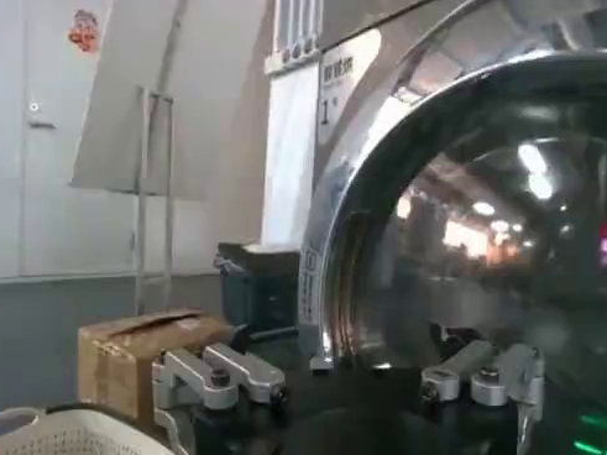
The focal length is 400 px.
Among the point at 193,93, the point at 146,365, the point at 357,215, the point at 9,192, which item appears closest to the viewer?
the point at 357,215

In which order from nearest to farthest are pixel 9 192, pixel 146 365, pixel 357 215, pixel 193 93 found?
pixel 357 215 < pixel 146 365 < pixel 193 93 < pixel 9 192

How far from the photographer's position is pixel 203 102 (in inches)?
60.18

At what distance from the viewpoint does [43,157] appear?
2.699 metres

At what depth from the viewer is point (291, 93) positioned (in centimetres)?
196.2

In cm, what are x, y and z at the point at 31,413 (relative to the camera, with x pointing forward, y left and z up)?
(76.8, 51.1, -35.0)

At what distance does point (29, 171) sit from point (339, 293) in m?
2.879

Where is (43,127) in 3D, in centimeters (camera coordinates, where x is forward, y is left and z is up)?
(269.5, 169.3, 64.8)

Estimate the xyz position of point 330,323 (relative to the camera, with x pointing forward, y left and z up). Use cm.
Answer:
(46.6, -3.2, -11.1)

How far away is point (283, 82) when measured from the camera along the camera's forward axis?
200.9 centimetres

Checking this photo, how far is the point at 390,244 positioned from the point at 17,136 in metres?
2.939

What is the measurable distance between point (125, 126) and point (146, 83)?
159mm

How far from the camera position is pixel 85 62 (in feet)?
9.214

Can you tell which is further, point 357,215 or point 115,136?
point 115,136

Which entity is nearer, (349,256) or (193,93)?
(349,256)

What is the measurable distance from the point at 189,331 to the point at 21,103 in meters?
2.285

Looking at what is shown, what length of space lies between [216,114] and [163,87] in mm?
238

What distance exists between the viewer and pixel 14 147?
2.617m

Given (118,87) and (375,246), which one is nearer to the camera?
(375,246)

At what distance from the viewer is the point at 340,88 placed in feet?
1.650

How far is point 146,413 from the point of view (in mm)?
1061

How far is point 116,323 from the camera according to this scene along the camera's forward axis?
124.6 centimetres

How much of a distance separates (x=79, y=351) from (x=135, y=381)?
265 mm
